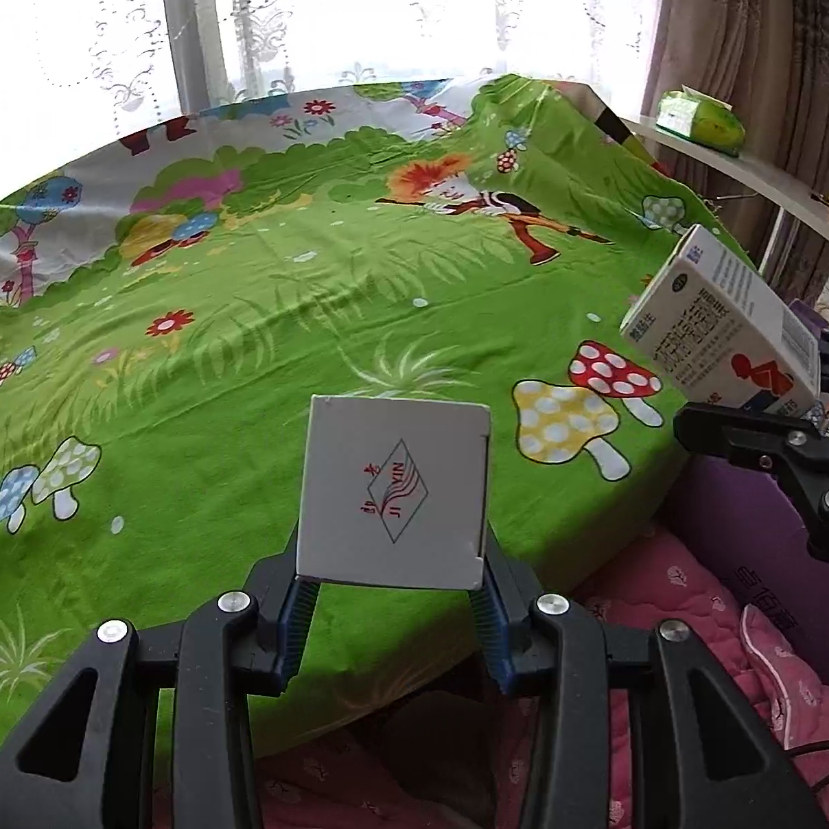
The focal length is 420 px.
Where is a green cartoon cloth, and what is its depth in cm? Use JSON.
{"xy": [98, 378], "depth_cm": 25.2}
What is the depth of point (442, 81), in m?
0.541
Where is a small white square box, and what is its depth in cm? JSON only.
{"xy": [392, 508], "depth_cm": 8.4}
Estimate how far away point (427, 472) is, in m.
0.085
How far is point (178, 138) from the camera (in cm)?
42.7
